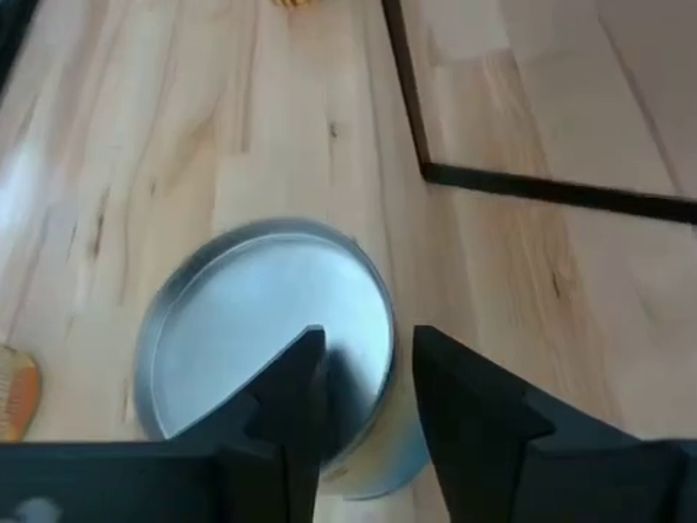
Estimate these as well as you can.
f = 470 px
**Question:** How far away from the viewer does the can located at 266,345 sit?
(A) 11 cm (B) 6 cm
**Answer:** A

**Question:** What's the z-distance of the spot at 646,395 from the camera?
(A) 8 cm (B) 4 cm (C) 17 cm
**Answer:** C

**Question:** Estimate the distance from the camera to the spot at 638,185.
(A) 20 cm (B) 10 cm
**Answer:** A

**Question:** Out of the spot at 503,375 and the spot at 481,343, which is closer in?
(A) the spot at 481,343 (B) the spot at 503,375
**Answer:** B

